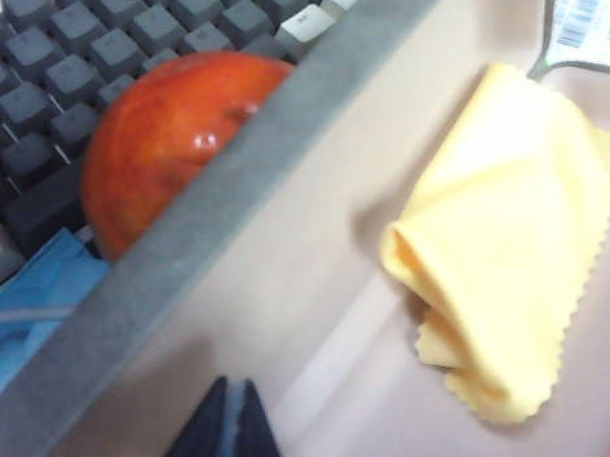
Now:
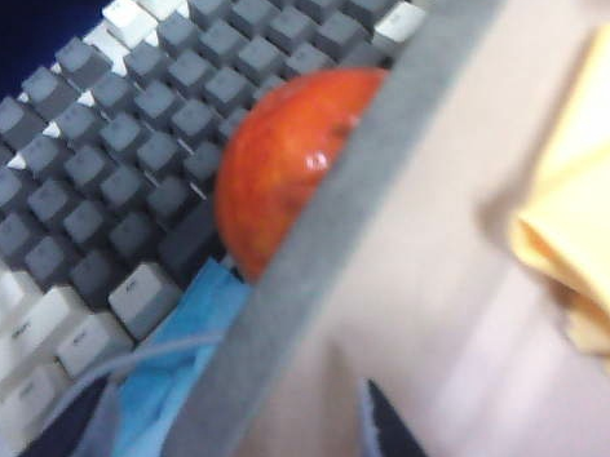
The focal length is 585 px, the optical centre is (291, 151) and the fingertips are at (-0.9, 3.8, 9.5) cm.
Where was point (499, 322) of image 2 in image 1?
[353, 326]
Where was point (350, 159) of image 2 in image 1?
[248, 141]
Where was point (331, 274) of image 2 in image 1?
[209, 254]
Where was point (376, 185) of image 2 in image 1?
[271, 171]
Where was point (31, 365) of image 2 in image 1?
out of view
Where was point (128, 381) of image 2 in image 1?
out of view
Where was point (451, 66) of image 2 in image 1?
[363, 67]
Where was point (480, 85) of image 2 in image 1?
[386, 94]
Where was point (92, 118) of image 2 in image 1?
out of view
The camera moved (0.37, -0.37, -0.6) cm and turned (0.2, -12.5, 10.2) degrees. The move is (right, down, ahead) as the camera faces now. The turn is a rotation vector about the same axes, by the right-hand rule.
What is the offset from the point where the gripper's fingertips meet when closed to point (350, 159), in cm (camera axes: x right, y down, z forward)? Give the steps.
Same point in image 1: (248, 141)
Lens distortion: small
Without the rotation = (248, 141) rotated by (-0.2, 12.5, -10.2) degrees = (375, 139)
Parallax in x = 375 - 350 = 25 px
Pixels from centre = 375 - 291 = 84 px
Depth = (focal length * move right - pixels from centre * move ahead) / parallax = (585 * 0.37 - 84 * (-0.6)) / 25 = (216.45 - (-50.4)) / 25 = 266.85 / 25 = 10.7 cm
Right of the camera = (x - centre x) * depth / focal length = (350 - 291) * 10.7 / 585 = 1.1 cm
Down from the camera = (y - centre y) * depth / focal length = (159 - 151) * 10.7 / 585 = 0.1 cm
Offset = (right, down, depth) - fingertips = (1.1, 0.1, 10.7) - (-0.9, 3.8, 9.5) = (2.0, -3.7, 1.2) cm
Is that point where the fingertips would close? no
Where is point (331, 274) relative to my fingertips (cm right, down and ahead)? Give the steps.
Same point in image 1: (209, 254)
Lens distortion: small
Without the rotation = (209, 254) rotated by (-0.2, 12.5, -10.2) degrees = (356, 257)
Parallax in x = 356 - 331 = 25 px
Pixels from centre = 356 - 291 = 65 px
Depth = (focal length * move right - pixels from centre * move ahead) / parallax = (585 * 0.37 - 65 * (-0.6)) / 25 = (216.45 - (-39)) / 25 = 255.45 / 25 = 10.2 cm
Right of the camera = (x - centre x) * depth / focal length = (331 - 291) * 10.2 / 585 = 0.7 cm
Down from the camera = (y - centre y) * depth / focal length = (274 - 151) * 10.2 / 585 = 2.1 cm
Offset = (right, down, depth) - fingertips = (0.7, 2.1, 10.2) - (-0.9, 3.8, 9.5) = (1.6, -1.7, 0.7) cm
Is that point where the fingertips would close? maybe
